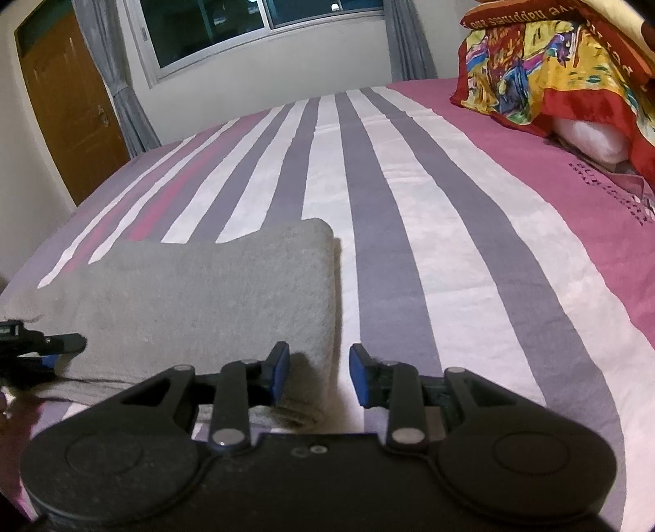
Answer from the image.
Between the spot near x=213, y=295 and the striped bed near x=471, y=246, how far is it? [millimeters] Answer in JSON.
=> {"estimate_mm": 199}
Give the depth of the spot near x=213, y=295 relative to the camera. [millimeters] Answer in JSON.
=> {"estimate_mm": 209}
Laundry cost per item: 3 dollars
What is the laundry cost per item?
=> 3 dollars
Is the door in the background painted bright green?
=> No, the door is brown.
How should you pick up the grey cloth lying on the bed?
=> Pinch it gently by an edge and lift slowly so it keeps its folds.
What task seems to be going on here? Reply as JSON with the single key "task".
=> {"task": "folding or handling a grey cloth on a bed"}
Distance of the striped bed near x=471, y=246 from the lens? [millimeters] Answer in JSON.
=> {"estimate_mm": 220}
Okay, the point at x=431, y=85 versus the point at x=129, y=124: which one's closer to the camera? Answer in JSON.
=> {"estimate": "point at x=431, y=85"}
